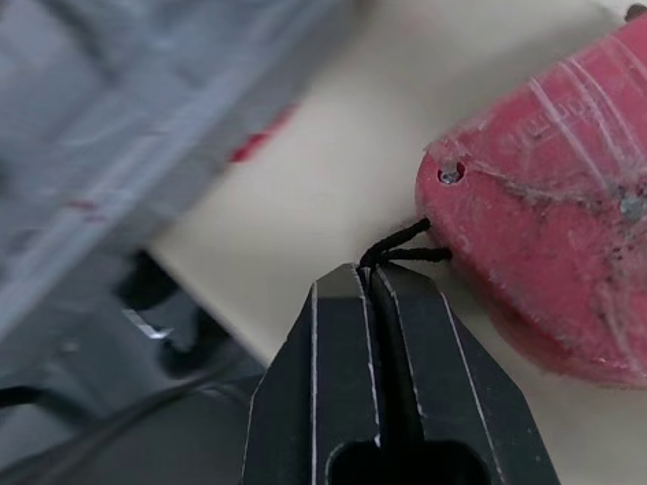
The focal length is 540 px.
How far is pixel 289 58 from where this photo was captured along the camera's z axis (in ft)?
0.340

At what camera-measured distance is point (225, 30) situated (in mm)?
120

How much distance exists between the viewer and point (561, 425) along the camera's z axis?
93mm

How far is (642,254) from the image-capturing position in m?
0.079

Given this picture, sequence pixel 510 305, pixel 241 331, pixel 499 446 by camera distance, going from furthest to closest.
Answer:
1. pixel 241 331
2. pixel 510 305
3. pixel 499 446

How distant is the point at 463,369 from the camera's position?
0.223 feet

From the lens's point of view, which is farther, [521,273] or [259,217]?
[259,217]

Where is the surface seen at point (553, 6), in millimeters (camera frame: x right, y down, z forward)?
(50, -52, 118)

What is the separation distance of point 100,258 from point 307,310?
4.6cm

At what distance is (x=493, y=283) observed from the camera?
0.082 metres

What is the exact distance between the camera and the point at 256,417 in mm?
60

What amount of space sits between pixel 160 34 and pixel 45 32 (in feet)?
0.092

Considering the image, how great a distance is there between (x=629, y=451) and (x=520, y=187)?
0.049 metres

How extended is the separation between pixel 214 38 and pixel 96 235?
53 mm

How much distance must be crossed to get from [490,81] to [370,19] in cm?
3.1

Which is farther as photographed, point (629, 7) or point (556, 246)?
point (629, 7)

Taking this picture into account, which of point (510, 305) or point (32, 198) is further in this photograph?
point (32, 198)

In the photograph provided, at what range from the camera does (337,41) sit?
0.113 metres

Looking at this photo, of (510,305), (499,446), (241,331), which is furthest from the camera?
(241,331)

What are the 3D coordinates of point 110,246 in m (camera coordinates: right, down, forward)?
(-0.040, 0.001, 0.099)

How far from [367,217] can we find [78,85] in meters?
0.071

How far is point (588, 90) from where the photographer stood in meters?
0.091

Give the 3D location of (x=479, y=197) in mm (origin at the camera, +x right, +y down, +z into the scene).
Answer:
(25, -7, 87)
